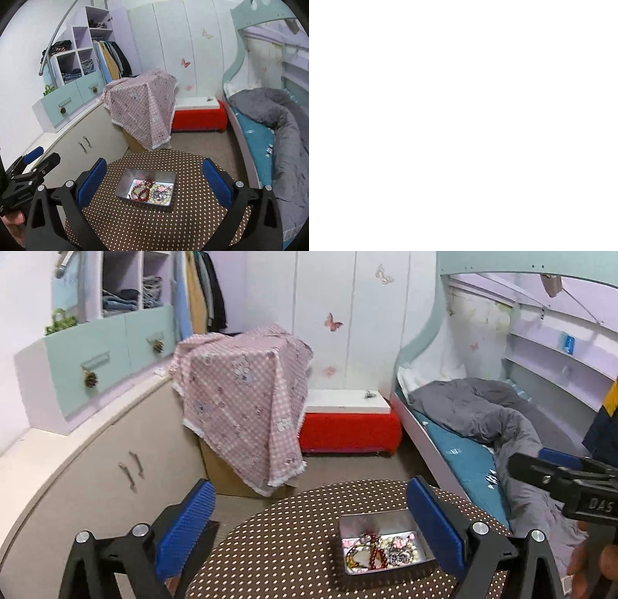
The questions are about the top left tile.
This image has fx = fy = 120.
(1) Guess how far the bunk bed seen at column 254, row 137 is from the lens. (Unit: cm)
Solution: roughly 68.6 centimetres
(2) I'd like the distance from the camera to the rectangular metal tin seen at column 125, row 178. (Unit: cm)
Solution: roughly 31.3 centimetres
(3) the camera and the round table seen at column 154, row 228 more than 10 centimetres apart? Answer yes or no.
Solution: yes
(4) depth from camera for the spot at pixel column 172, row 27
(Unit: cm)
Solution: roughly 110.9 centimetres
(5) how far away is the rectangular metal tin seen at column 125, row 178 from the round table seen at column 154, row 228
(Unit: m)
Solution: roughly 0.165 metres
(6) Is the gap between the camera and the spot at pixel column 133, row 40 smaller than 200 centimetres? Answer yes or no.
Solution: yes
